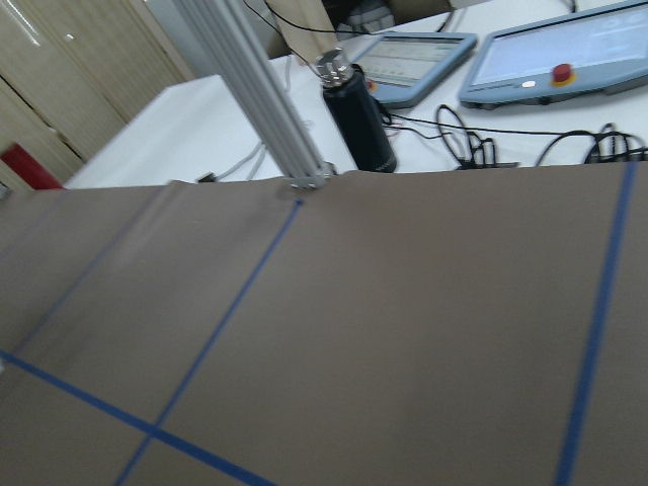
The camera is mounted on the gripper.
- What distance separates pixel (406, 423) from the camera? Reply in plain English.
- By my estimate, pixel (406, 423) is 38.2 cm from the camera.
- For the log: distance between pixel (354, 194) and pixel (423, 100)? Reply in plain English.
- The vector from pixel (354, 194) to pixel (423, 100) has a length of 34.2 cm.
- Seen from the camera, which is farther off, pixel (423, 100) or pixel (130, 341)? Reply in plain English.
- Between pixel (423, 100) and pixel (130, 341), the object deeper in the scene is pixel (423, 100).
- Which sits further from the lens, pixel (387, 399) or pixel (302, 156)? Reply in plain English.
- Given pixel (302, 156) and pixel (387, 399), the farther one from the lens is pixel (302, 156).
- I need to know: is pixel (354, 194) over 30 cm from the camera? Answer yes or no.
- Yes
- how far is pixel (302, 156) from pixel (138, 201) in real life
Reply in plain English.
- The vector from pixel (138, 201) to pixel (302, 156) has a length of 35.7 cm.
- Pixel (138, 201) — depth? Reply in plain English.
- The depth at pixel (138, 201) is 81.9 cm.
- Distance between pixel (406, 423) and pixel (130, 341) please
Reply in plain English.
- The distance from pixel (406, 423) to pixel (130, 341) is 36.8 cm.
